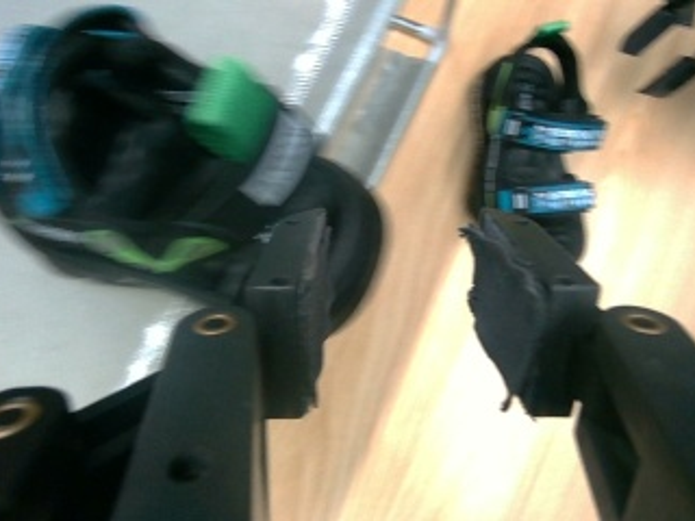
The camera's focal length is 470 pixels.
the surface at 563,176 → the surface at 437,233 length	10.9 cm
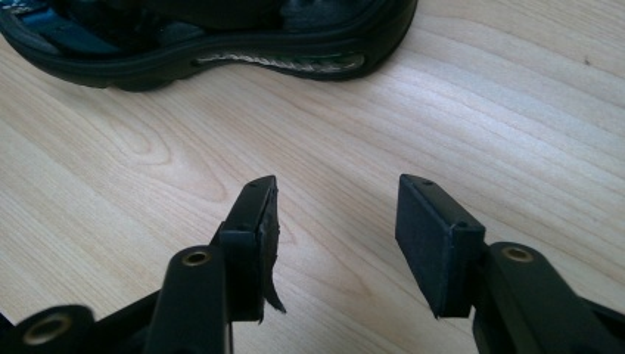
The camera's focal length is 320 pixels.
the surface at 350,269 → the surface at 236,58 length	11.0 cm
